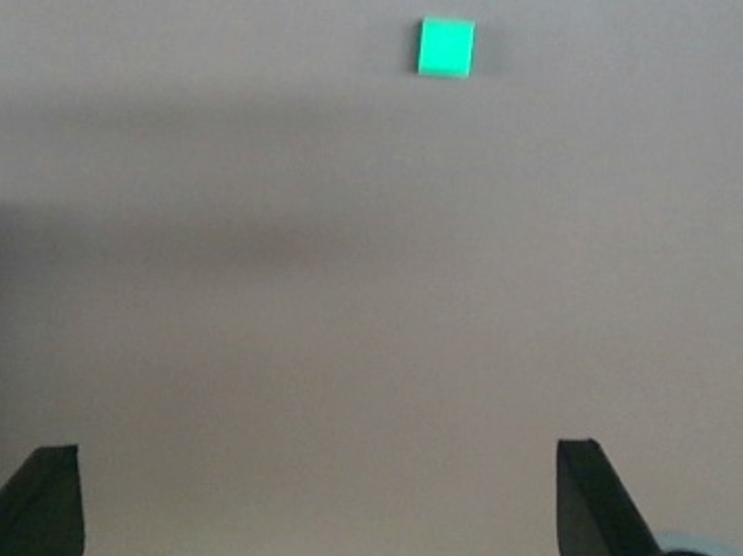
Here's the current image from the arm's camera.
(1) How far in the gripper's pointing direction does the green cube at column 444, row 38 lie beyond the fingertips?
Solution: 0.408 meters
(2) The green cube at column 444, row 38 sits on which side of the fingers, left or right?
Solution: right
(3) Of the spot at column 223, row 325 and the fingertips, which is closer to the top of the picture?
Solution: the spot at column 223, row 325
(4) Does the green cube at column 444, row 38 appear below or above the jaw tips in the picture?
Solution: above
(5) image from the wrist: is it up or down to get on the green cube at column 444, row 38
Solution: up
